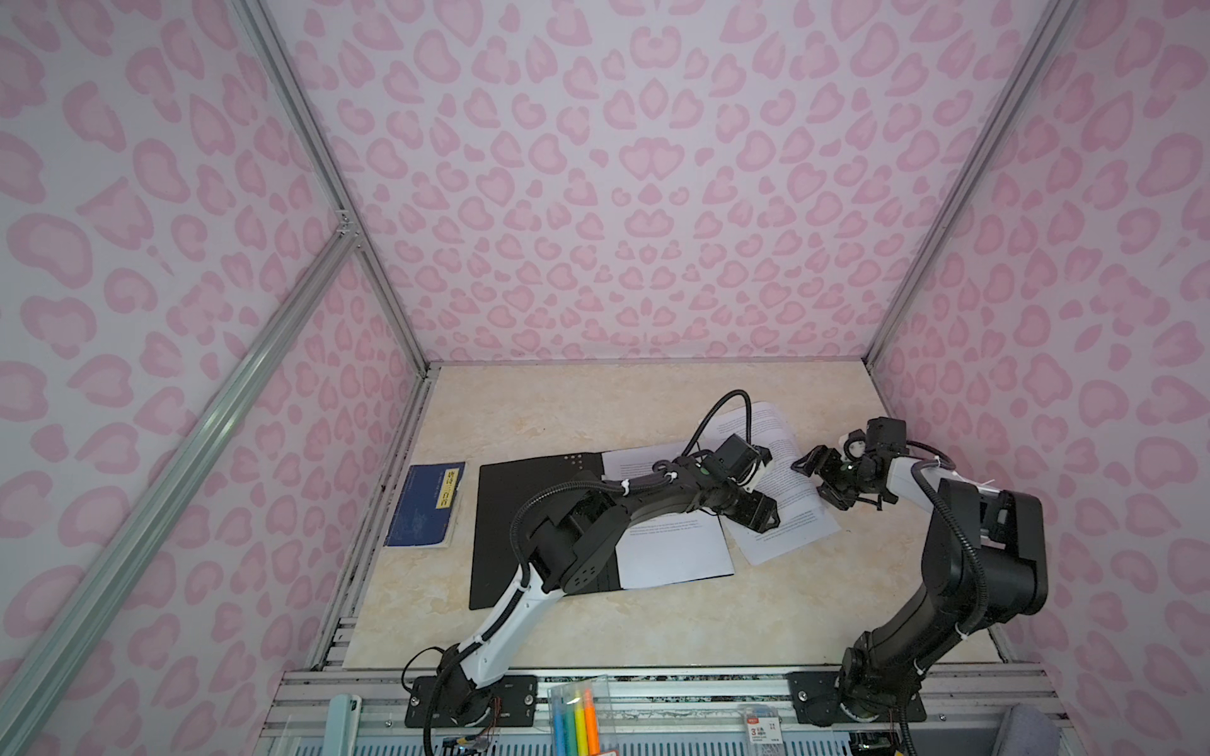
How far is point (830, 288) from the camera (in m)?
1.103
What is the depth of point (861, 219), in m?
0.975
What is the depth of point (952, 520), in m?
0.479
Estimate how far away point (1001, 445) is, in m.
0.859
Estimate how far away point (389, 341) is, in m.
1.141
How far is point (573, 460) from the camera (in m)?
1.039
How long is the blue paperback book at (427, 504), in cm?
17.6
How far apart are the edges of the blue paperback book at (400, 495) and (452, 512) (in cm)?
12.1
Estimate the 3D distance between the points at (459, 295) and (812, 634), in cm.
101.4
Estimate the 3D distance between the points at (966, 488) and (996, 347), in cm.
51.7
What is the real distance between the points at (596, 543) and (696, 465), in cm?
25.6
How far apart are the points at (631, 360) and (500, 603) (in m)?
0.772
